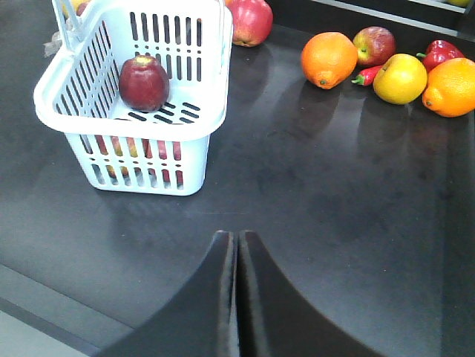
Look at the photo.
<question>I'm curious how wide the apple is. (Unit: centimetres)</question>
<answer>7.2 cm</answer>
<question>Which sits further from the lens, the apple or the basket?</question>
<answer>the apple</answer>
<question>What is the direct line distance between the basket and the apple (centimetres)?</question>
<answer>14.1 cm</answer>
